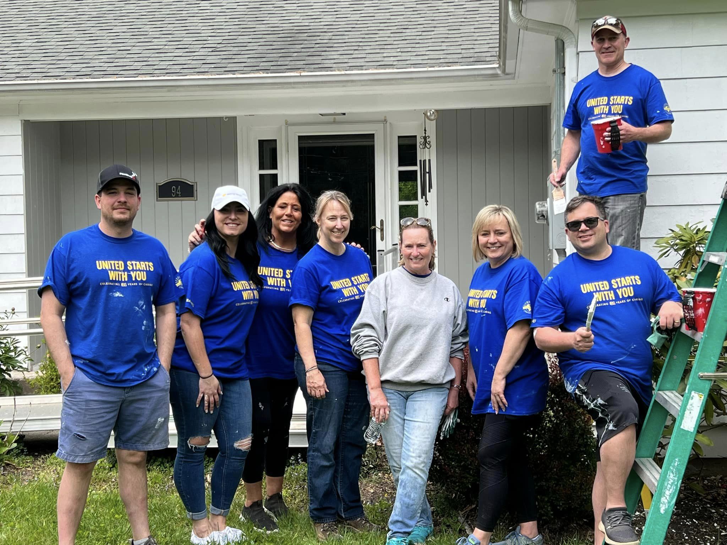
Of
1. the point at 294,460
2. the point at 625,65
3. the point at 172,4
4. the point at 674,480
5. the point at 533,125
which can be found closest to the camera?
the point at 674,480

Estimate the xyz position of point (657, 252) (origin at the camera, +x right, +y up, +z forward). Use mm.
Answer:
(1922, 129, 4758)

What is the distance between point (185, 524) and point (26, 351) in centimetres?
412

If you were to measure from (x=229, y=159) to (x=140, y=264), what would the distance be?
5170 millimetres

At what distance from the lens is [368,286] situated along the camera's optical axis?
12.0 feet

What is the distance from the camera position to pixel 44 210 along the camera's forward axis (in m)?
8.00

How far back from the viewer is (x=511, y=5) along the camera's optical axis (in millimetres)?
4801

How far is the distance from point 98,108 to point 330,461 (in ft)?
17.6

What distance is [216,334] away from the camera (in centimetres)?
355

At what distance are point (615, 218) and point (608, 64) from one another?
2.74 ft

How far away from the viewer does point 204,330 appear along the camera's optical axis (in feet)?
11.7

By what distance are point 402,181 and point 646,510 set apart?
504 centimetres

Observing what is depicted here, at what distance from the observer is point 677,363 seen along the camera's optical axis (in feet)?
10.0

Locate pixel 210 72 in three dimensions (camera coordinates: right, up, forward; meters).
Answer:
(-1.53, 2.01, 7.32)

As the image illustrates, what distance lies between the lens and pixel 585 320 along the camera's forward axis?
10.1 feet

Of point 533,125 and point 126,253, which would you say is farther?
point 533,125

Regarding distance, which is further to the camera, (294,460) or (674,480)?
(294,460)

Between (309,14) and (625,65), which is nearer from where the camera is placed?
(625,65)

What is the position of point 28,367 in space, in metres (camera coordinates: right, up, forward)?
(-3.33, -0.95, 7.25)

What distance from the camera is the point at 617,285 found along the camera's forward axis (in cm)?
304

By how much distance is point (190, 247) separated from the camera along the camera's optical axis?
383cm

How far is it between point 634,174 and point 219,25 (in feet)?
20.5

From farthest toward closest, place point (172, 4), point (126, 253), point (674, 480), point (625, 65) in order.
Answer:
point (172, 4) > point (625, 65) > point (126, 253) > point (674, 480)
